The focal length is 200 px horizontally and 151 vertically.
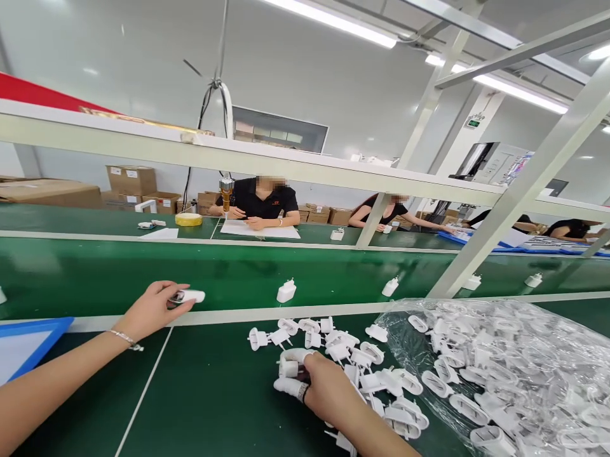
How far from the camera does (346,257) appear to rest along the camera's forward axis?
1090 mm

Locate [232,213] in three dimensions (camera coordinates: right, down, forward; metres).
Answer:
(-0.362, -0.098, 0.991)

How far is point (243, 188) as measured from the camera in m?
1.14

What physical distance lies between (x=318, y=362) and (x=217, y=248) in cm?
87.1

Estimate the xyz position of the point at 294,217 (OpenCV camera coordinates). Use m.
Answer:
(-0.065, -0.084, 1.183)

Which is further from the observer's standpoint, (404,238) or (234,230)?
(404,238)

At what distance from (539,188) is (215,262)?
4.001ft

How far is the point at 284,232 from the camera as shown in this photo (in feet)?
3.48

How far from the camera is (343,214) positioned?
3906mm

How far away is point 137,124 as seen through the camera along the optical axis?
0.858 ft

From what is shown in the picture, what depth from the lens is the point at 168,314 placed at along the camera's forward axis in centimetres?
33.6

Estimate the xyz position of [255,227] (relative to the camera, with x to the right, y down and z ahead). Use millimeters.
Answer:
(-249, -7, 997)

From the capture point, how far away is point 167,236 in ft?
2.69

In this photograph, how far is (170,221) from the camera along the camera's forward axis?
1216 millimetres

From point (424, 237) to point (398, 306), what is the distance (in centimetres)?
166.1

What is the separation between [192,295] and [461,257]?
0.66 metres

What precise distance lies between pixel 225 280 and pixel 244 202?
582mm

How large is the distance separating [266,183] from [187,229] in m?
0.57

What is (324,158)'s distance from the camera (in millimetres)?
342
